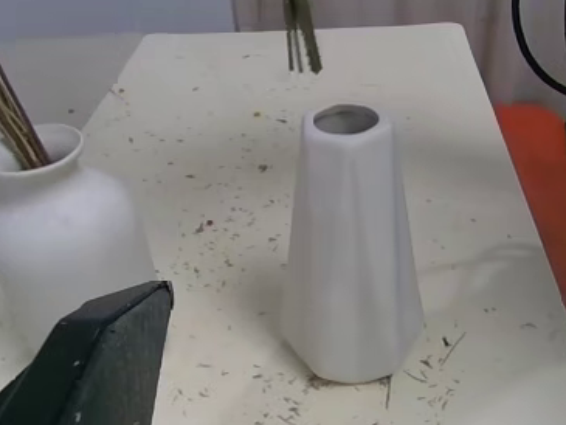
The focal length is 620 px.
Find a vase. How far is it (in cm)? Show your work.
Pixel: (352, 310)
Edges: (352, 106), (352, 382)
Apparent size = 382 - 106 = 276 px
Actual size ≈ 13.8 cm
Distance from the camera = focal length * actual size / apparent size = 620 * 13.8 / 276 = 31.0 cm
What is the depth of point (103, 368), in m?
0.07
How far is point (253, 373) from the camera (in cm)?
33.3
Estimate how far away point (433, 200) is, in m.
0.45
